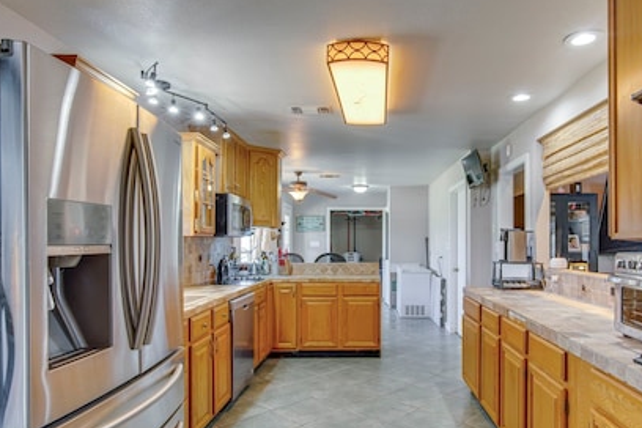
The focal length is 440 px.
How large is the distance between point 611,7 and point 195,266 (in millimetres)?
3625

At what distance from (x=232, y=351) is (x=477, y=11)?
109 inches

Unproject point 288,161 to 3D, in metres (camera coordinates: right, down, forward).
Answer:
(-0.39, -0.70, 6.16)

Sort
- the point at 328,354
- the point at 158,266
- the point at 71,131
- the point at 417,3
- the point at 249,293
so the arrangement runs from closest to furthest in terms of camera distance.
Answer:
the point at 71,131 → the point at 158,266 → the point at 417,3 → the point at 249,293 → the point at 328,354

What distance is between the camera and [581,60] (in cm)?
252

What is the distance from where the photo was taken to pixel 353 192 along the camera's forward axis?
9900mm

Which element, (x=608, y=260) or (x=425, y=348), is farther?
(x=425, y=348)

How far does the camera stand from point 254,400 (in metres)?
3.50

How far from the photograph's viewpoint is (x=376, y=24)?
7.41 feet

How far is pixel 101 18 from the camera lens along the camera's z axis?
2378mm

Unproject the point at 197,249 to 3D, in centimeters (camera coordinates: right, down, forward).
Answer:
(-110, 34, 421)

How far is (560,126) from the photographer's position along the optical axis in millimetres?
3058

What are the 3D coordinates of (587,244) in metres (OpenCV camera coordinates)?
(1.91, 0.22, 2.91)

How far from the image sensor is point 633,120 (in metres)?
1.44

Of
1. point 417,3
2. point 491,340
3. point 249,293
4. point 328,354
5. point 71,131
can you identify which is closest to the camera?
point 71,131

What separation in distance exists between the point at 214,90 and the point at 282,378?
2549 millimetres

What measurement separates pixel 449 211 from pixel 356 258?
15.2 feet

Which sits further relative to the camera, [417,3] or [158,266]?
[417,3]

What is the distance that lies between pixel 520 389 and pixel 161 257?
6.01ft

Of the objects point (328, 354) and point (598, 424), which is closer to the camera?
point (598, 424)

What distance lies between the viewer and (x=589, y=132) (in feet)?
8.65

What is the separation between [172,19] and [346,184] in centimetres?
619

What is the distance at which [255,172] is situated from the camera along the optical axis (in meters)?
5.35
